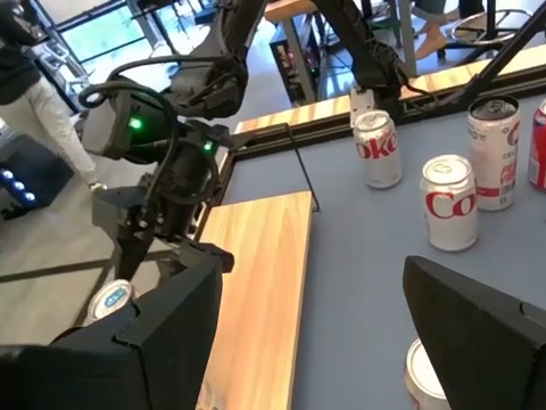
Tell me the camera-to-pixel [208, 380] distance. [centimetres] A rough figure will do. approx. 43 centimetres
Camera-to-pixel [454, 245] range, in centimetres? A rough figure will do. approx. 48 centimetres
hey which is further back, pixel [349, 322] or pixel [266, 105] pixel [266, 105]
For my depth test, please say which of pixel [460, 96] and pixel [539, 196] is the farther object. pixel [460, 96]
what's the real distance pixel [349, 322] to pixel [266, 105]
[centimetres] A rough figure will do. approx. 258 centimetres
